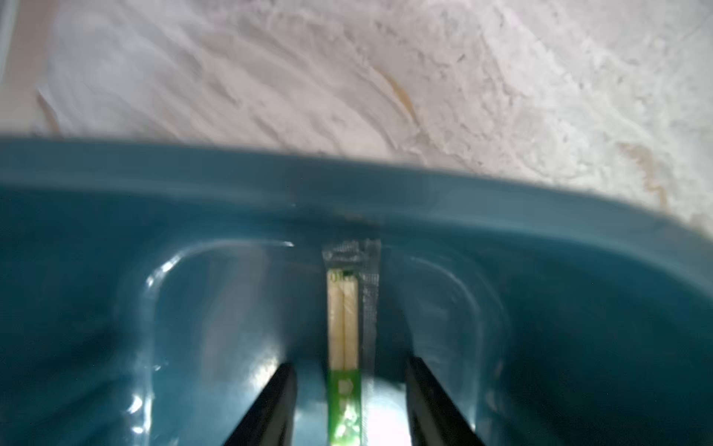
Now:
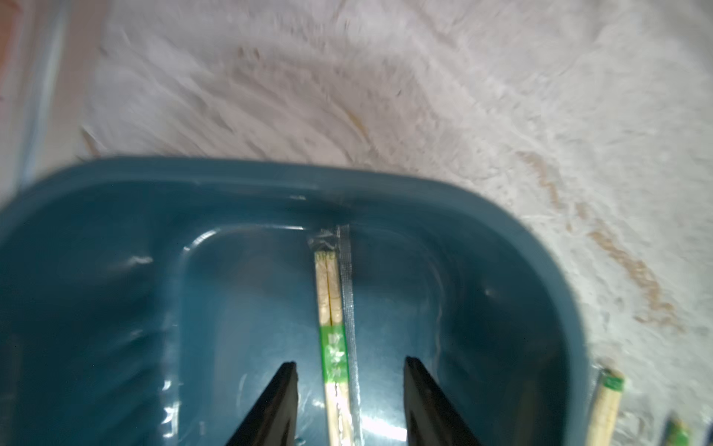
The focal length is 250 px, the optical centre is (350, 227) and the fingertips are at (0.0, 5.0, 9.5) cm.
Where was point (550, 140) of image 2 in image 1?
[664, 128]
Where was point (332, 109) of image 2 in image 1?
[370, 77]
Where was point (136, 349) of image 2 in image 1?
[99, 397]
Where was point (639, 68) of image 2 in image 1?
out of view
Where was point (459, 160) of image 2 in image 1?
[538, 151]
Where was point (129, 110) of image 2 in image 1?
[100, 71]
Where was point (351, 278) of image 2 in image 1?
[375, 307]
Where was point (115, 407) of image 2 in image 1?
out of view
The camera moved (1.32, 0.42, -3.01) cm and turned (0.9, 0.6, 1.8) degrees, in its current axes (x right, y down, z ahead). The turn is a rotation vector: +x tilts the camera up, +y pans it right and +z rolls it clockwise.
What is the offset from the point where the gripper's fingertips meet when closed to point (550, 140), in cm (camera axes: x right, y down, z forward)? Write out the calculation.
In image 1: (664, 128)
Lens distortion: small
With the camera's turn undone = (664, 128) rotated by (-0.9, -0.6, -1.8) degrees = (652, 124)
Parallax in x = 652 - 550 = 102 px
Pixels from centre = 652 - 350 = 302 px
Depth = (focal length * move right - pixels from centre * move ahead) / parallax = (250 * 1.32 - 302 * (-3.01)) / 102 = (330 - (-909.02)) / 102 = 1239.02 / 102 = 12.1 cm
Right of the camera ~ 9.7 cm
Down from the camera ~ -4.0 cm
From the fingertips = (right, down, depth) - fingertips = (9.7, -4.0, 12.1) - (0.0, 5.0, 9.5) = (9.7, -9.0, 2.6) cm
Would closing now pinch that exact spot? no
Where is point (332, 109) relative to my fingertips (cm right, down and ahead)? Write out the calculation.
In image 1: (370, 77)
Lens distortion: small
With the camera's turn undone = (370, 77) rotated by (-0.9, -0.6, -1.8) degrees = (363, 82)
Parallax in x = 363 - 332 = 31 px
Pixels from centre = 363 - 350 = 13 px
Depth = (focal length * move right - pixels from centre * move ahead) / parallax = (250 * 1.32 - 13 * (-3.01)) / 31 = (330 - (-39.13)) / 31 = 369.13 / 31 = 11.9 cm
Right of the camera ~ -0.8 cm
Down from the camera ~ -5.3 cm
From the fingertips = (right, down, depth) - fingertips = (-0.8, -5.3, 11.9) - (0.0, 5.0, 9.5) = (-0.8, -10.3, 2.4) cm
Would closing now pinch that exact spot? no
